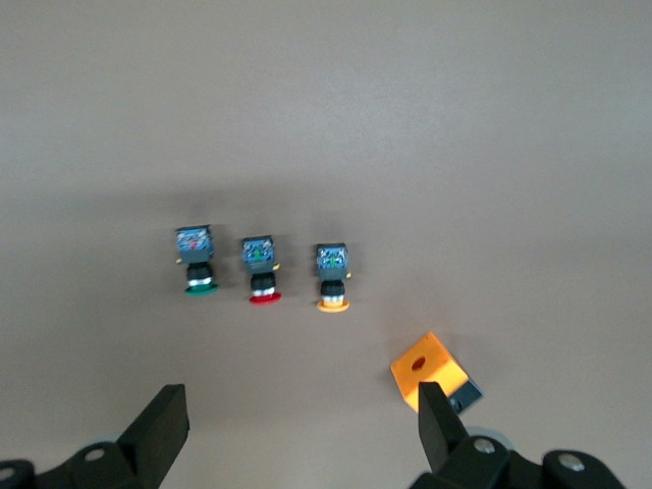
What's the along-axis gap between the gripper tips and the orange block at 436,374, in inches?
About 10.5in along the axis.
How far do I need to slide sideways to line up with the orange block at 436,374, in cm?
Something like 13.6cm right.
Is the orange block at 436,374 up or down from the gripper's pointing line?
Go down.
